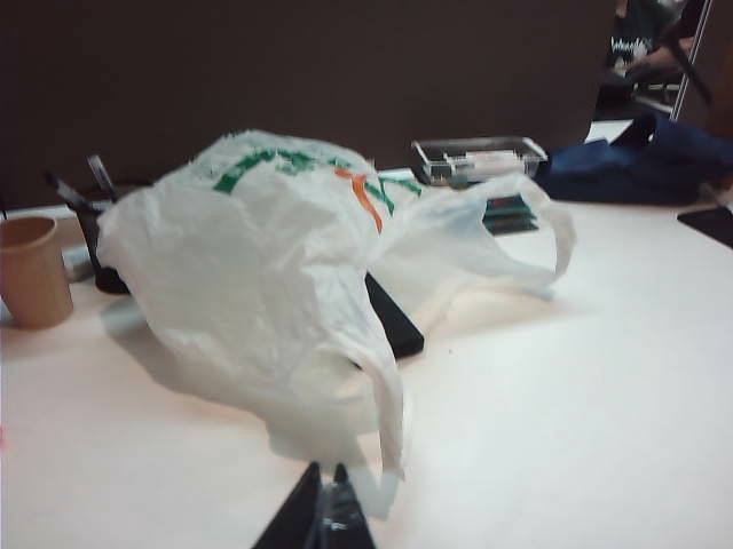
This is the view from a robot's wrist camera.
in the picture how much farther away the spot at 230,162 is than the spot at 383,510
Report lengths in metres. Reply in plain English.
Measured from the camera, the spot at 230,162 sits behind the spot at 383,510 by 0.096 m.
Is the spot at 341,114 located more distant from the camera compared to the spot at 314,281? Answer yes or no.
Yes
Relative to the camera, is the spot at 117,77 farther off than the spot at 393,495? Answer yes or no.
Yes
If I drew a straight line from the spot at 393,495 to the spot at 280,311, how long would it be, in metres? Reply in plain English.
The estimated distance from the spot at 280,311 to the spot at 393,495 is 0.150 m.
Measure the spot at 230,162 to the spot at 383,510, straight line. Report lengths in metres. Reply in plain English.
From the spot at 230,162 to the spot at 383,510 it is 0.299 m.
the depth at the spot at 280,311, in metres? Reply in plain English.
Seen from the camera, the spot at 280,311 lies at a depth of 0.378 m.
